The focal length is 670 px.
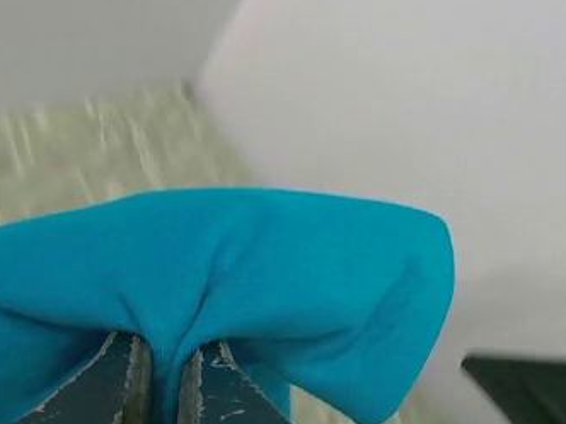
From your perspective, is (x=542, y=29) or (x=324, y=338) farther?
(x=542, y=29)

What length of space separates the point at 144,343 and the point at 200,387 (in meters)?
0.023

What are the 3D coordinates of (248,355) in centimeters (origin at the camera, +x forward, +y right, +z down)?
(13.2, -0.7, 2.8)

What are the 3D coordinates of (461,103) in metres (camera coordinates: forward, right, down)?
(0.752, 0.190, -0.117)

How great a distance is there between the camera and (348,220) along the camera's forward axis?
13.9 cm

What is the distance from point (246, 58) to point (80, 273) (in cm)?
82.5

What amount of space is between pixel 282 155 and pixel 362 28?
0.204m

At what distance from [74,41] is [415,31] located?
37.9 cm

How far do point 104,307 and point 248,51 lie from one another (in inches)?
32.58

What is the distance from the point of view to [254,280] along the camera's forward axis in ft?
0.411

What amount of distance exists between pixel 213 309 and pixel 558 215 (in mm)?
666

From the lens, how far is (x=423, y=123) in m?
0.783

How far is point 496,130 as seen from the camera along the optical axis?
28.98 inches

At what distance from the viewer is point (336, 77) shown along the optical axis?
0.837 metres

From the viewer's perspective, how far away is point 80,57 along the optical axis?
2.511 feet

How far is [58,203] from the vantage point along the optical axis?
2.347 feet

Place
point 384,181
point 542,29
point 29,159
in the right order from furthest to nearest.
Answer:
point 384,181 → point 29,159 → point 542,29

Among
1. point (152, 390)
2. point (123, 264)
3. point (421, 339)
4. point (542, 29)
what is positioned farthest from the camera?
point (542, 29)

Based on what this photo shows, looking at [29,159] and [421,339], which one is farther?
[29,159]

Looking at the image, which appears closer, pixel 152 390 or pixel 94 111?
pixel 152 390

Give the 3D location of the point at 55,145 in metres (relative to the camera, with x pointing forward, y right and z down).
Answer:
(0.766, -0.268, -0.079)

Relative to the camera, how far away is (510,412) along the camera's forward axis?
1.368 feet

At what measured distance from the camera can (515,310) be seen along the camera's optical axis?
77.0 centimetres
